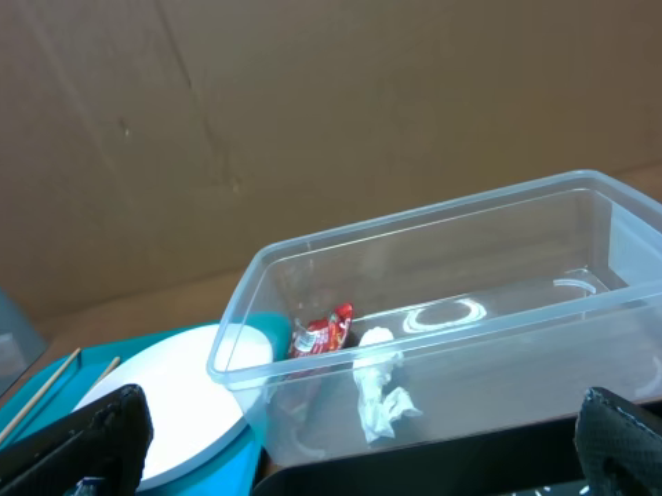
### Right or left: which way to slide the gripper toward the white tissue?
Right.

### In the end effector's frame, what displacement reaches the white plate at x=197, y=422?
Left: 13.7 cm; down: 21.4 cm; forward: 20.2 cm.

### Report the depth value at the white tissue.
Approximately 28.9 cm.

